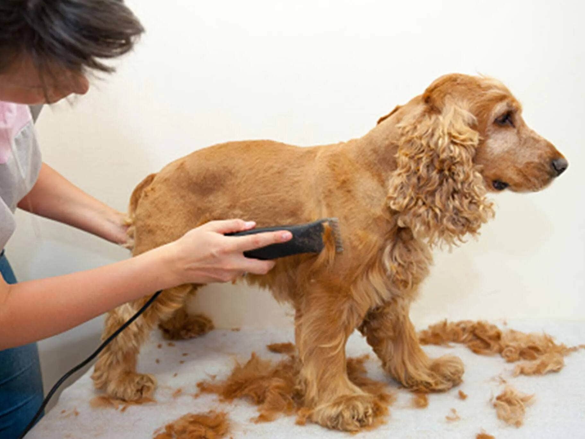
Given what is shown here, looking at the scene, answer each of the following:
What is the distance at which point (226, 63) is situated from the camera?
1.54m

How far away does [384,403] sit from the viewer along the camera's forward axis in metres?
1.18

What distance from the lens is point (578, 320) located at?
64.0 inches

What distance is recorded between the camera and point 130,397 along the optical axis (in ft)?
4.15

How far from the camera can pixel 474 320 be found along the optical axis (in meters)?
1.65

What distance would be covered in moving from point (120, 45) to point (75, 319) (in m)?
0.47

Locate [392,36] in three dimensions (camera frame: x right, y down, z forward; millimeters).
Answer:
(283, -517, 1495)

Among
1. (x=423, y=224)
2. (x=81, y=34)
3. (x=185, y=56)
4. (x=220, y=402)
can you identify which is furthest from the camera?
(x=185, y=56)

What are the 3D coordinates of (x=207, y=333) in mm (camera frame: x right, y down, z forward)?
(-272, 364, 1675)

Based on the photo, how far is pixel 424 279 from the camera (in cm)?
120

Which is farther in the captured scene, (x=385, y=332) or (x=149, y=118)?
(x=149, y=118)

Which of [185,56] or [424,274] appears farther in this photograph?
[185,56]

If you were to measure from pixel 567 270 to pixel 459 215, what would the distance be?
80 cm

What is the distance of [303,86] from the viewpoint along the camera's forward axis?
5.04ft

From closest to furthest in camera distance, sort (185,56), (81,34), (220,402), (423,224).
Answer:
(81,34), (423,224), (220,402), (185,56)

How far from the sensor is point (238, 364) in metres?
1.39

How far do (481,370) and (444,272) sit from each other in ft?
1.25

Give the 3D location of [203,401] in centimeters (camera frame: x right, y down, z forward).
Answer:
(-21, 44, 126)

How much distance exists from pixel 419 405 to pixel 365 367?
0.24 meters

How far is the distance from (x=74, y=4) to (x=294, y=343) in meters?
1.12

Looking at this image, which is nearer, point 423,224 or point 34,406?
point 423,224

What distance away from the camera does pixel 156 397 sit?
4.24ft

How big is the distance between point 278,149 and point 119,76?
0.66 meters
